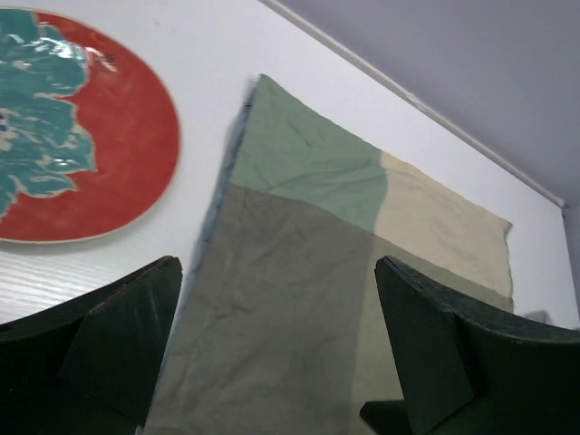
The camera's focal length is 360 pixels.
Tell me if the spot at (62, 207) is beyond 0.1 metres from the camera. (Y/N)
Y

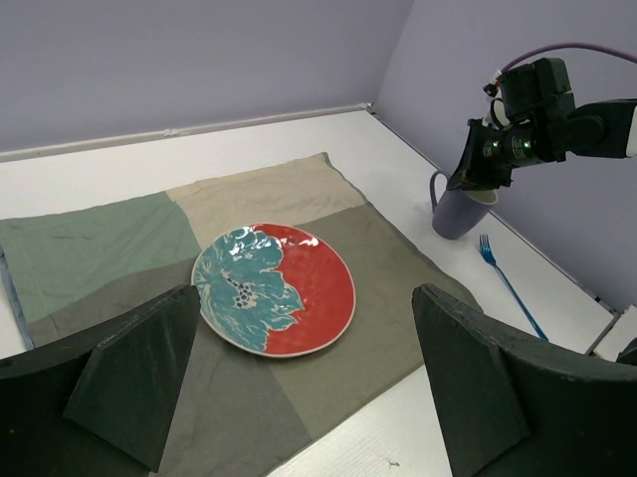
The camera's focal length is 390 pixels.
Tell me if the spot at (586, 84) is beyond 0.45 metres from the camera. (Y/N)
Y

